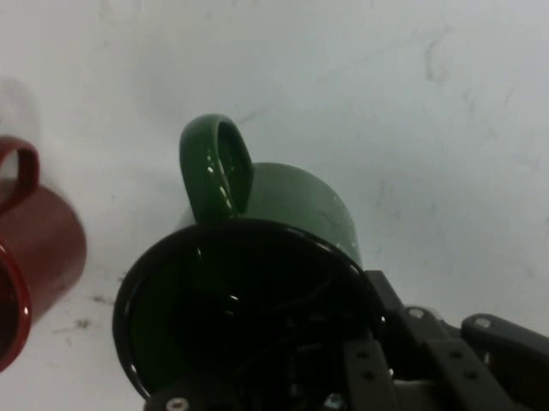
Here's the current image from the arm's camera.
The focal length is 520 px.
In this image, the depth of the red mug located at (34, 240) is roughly 291mm.
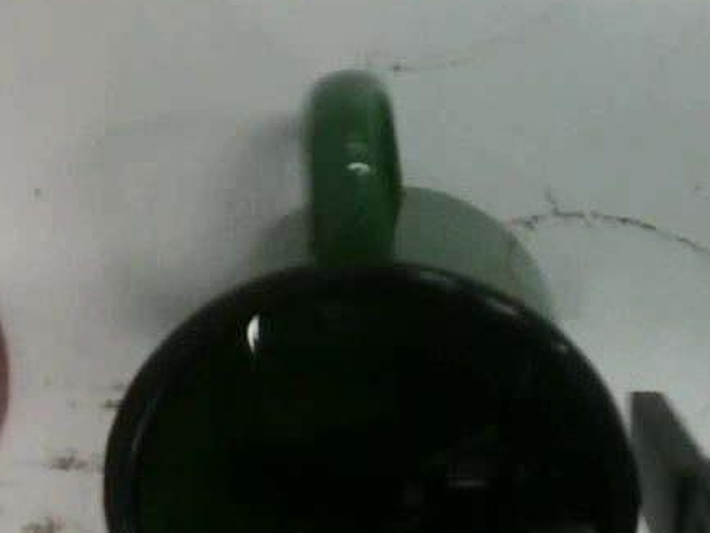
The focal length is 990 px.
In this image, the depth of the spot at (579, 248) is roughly 239mm.
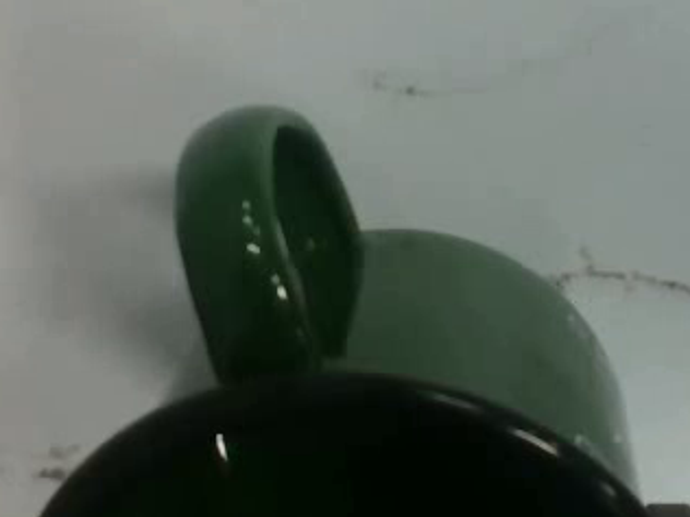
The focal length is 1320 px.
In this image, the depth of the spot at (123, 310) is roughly 276mm.
